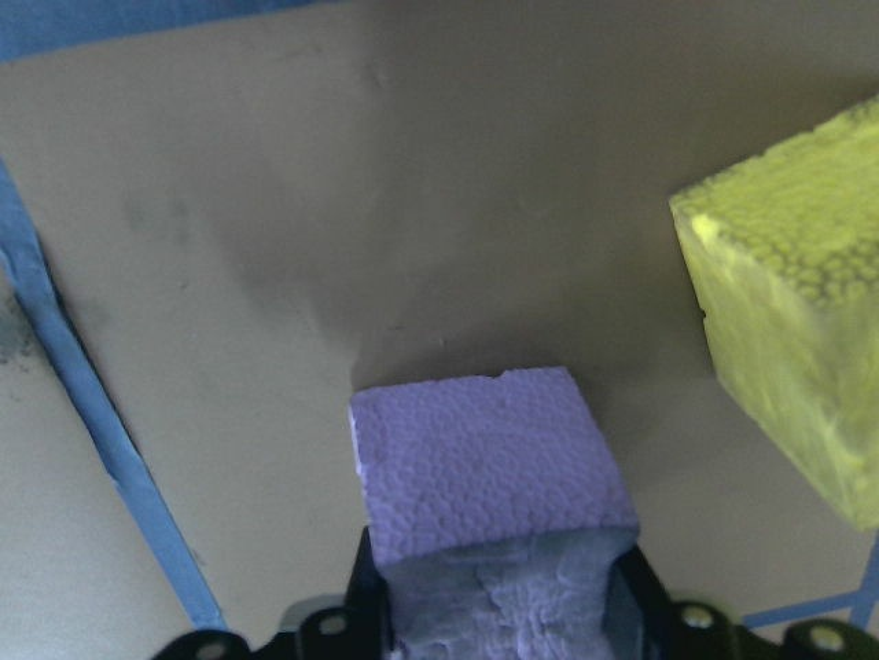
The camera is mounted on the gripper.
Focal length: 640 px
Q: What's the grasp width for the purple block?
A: About 56 mm
